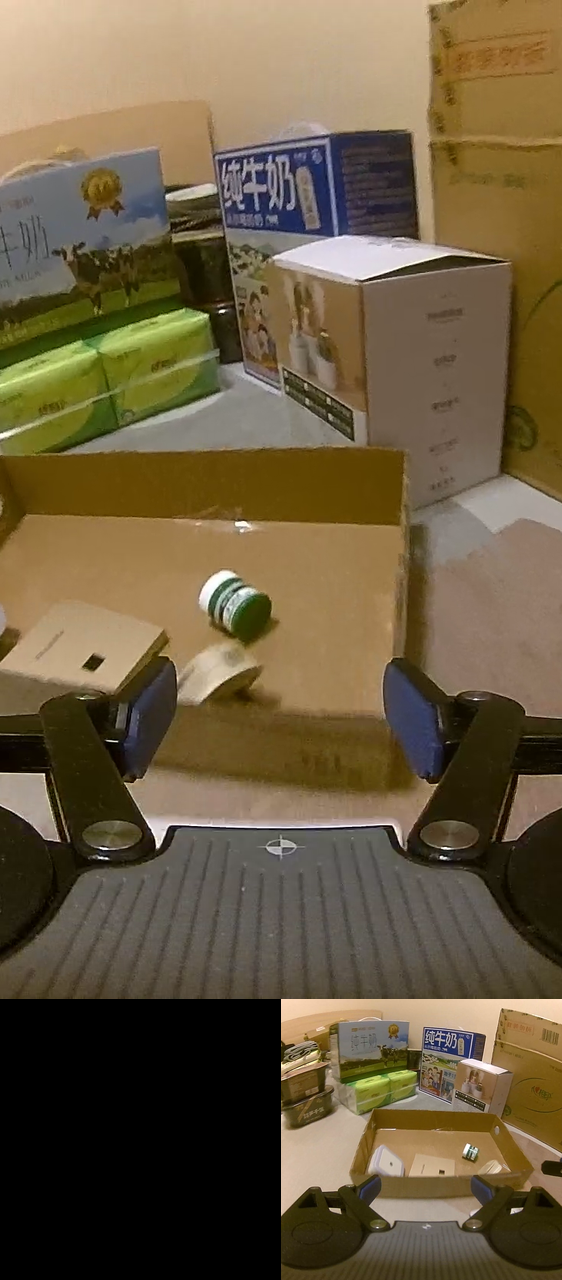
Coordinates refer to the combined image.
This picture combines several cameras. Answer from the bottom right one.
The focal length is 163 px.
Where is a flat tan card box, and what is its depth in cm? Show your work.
Pixel: (432, 1168)
Opposite edges: (412, 1165), (454, 1165)
Size in pixels = 454 − 412 = 42 px
True size ≈ 9.2 cm
Depth = focal length × true size / size in pixels = 163 × 9.2 / 42 = 35.7 cm
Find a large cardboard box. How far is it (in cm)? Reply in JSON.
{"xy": [551, 1086], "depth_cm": 37.1}
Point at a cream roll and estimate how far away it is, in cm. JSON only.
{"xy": [490, 1166], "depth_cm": 30.7}
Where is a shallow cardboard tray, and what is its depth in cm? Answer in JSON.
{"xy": [430, 1114], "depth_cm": 41.8}
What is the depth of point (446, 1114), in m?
0.42
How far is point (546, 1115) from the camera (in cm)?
41.9
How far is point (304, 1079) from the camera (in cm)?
35.2
